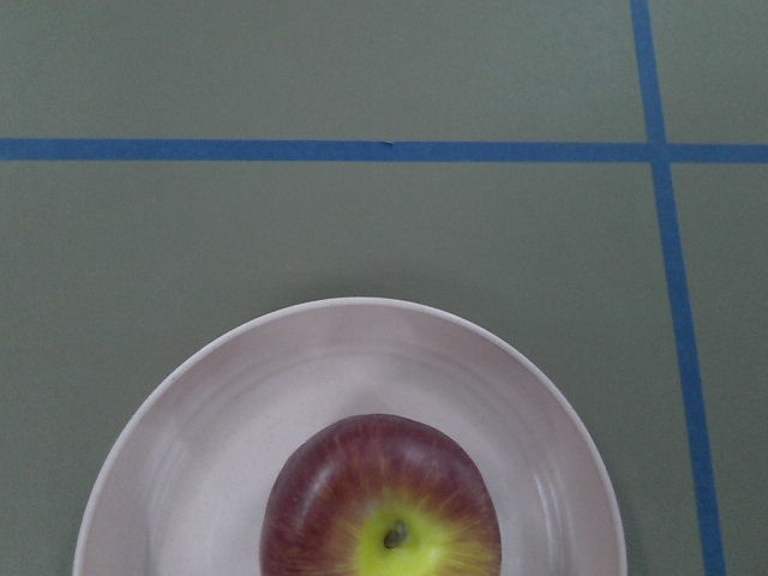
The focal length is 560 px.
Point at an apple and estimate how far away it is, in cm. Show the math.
Location: (379, 497)
Edges: (270, 495), (489, 495)
Size in the image = 489 - 270 = 219 px
Real size ≈ 6.9 cm
Depth = focal length * real size / size in the image = 560 * 6.9 / 219 = 17.6 cm
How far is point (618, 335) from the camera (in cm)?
25.5
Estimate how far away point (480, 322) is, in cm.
24.9
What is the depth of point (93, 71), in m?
0.248
